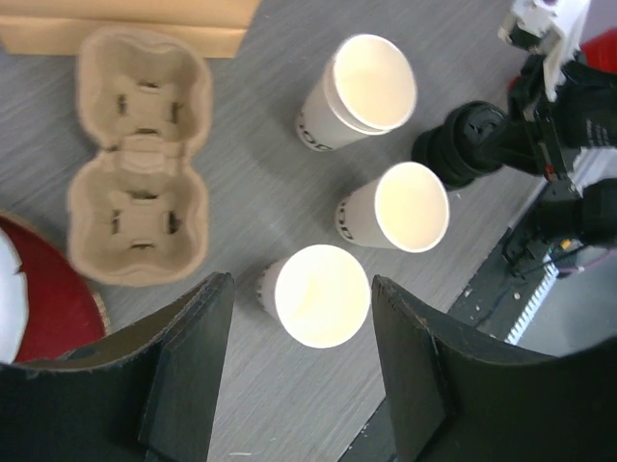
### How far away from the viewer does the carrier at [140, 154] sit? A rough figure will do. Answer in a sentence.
I'd estimate 31 centimeters.

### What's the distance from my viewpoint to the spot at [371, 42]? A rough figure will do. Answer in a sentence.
The spot at [371, 42] sits about 34 centimeters away.

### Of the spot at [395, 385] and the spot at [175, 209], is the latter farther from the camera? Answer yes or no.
Yes.

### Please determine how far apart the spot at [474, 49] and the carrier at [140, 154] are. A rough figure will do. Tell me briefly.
About 52 centimeters.

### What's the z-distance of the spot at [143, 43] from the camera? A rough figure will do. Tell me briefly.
32 centimeters, roughly.

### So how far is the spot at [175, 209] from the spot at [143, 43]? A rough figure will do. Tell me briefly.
Roughly 14 centimeters.

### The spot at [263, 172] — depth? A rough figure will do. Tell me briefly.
Approximately 43 centimeters.

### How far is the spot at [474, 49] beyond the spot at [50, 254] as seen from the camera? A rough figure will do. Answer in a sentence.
The gap is 25 centimeters.

